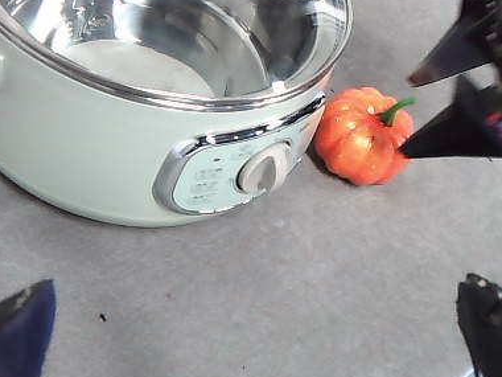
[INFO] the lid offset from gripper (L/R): 7.4 cm left
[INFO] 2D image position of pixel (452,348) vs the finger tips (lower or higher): lower
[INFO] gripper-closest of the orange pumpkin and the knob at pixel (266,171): the knob
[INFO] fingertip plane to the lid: 38.6 cm
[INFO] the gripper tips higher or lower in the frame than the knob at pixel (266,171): lower
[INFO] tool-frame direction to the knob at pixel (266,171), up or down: down
